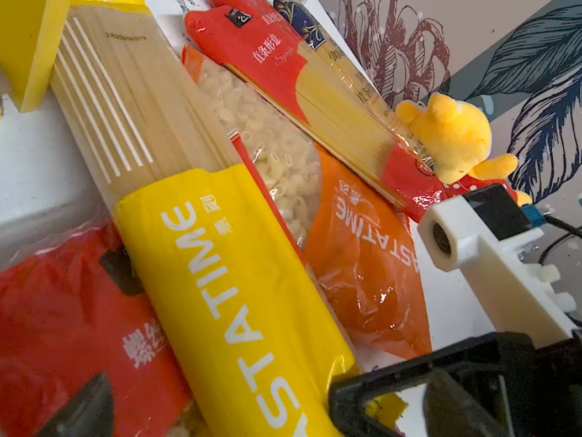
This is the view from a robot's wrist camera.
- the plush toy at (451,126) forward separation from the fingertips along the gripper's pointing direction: 36.8 cm
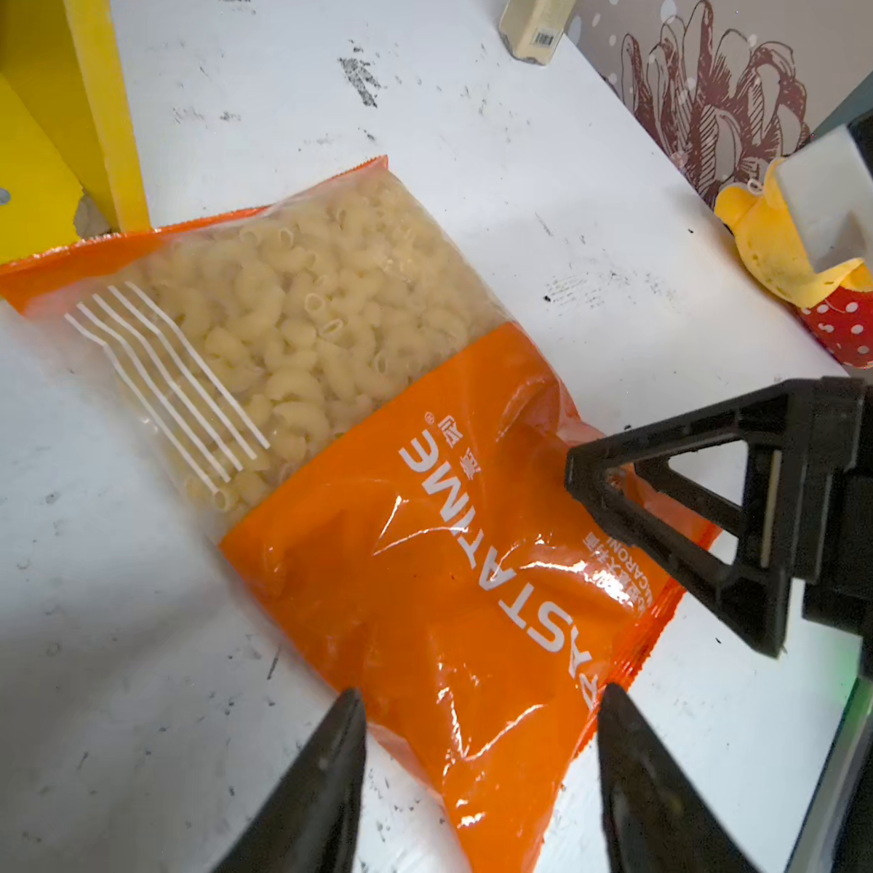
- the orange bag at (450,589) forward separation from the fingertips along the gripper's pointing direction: 7.4 cm
